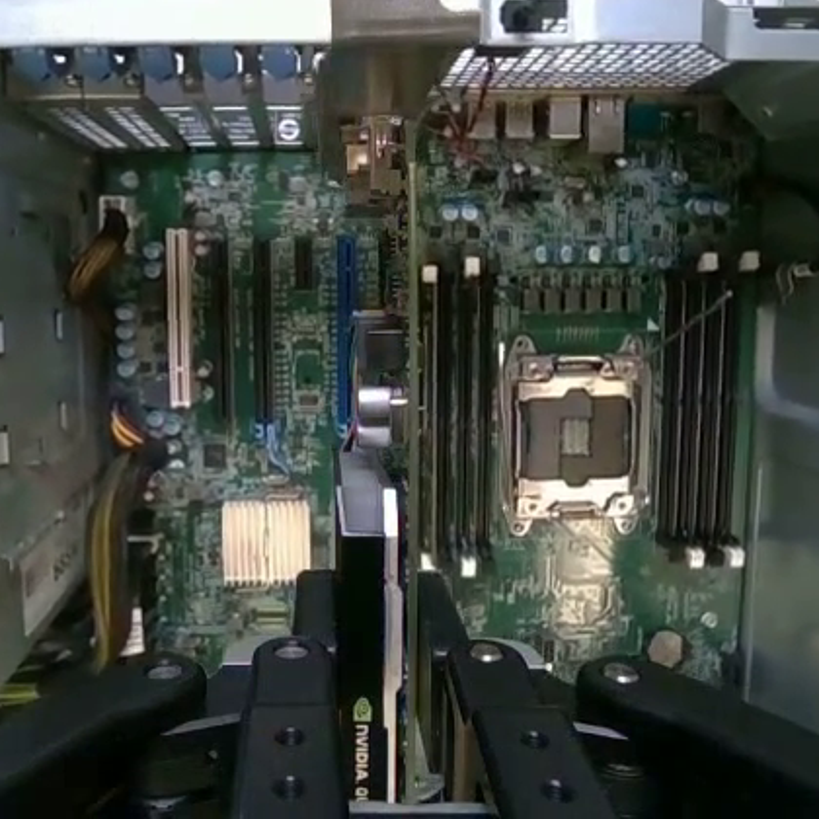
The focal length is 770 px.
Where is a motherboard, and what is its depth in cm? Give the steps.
Pixel: (556, 252)
Endpoints: (109, 375), (747, 390)
Span in pixels = √((747 − 109)² + (390 − 375)²) = 638 px
Physical span ≈ 31.9 cm
Depth = focal length × physical span ÷ span in pixels = 770 × 31.9 ÷ 638 = 38.5 cm
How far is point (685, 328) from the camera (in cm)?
38.2
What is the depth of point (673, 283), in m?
0.380
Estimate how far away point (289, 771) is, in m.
0.081
